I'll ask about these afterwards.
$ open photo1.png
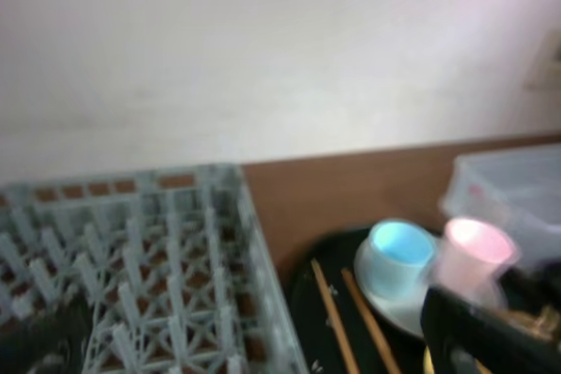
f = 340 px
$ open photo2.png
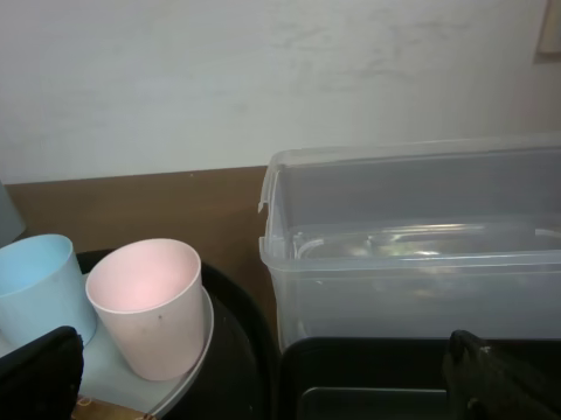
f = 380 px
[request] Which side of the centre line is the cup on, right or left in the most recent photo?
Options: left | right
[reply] left
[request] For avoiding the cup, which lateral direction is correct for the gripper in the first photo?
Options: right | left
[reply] left
